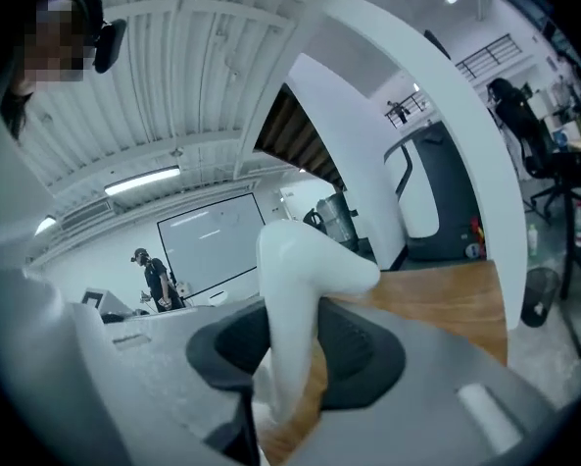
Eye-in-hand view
Quick one: depth of the spot at (203, 162)? (in centimeters) Number only.

241

How far into the scene is the spot at (193, 136), counting from the camera? (in centimeters) Number only.

168

Pick the nearer of the spot at (211, 101) and the spot at (335, 204).

spot at (211, 101)

Quick one: depth of the spot at (247, 284)? (in centimeters) Number only.

322

Depth estimate for the spot at (220, 104), please. (in centimeters) Number only.

143

Work out how far the spot at (403, 260) is from the camera's viewpoint. (in centimeters) Number only.

126

